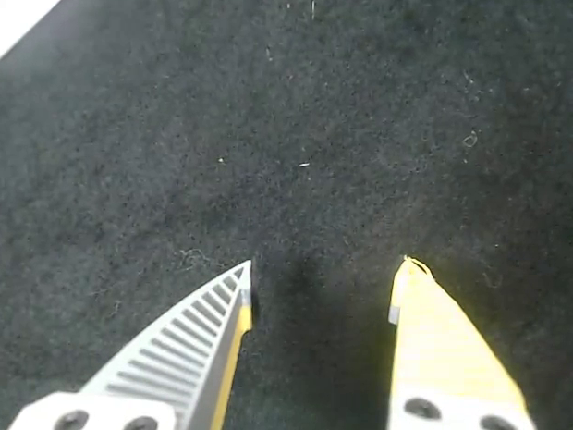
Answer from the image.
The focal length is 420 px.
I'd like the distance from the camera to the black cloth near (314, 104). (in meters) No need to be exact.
0.14 meters.
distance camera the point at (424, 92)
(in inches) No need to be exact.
5 inches.
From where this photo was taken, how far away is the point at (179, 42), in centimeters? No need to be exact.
14 centimeters.
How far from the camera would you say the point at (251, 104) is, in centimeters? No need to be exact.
14 centimeters.
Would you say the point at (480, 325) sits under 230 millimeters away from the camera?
Yes.
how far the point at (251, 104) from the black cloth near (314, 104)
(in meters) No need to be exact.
0.02 meters.
